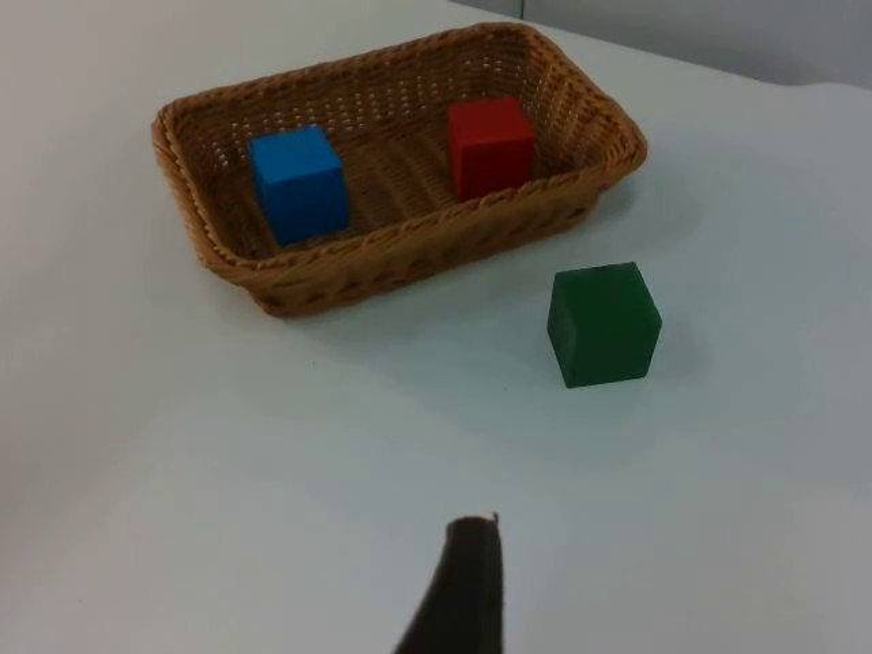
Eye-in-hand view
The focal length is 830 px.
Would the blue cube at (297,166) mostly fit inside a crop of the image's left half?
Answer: yes
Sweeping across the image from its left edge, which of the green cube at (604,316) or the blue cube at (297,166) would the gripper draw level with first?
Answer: the blue cube
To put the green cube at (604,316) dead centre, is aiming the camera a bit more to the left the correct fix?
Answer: no
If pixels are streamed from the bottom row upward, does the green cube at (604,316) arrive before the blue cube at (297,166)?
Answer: yes
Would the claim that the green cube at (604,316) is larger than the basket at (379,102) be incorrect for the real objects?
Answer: yes
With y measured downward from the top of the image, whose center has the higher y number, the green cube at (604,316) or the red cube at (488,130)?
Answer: the green cube
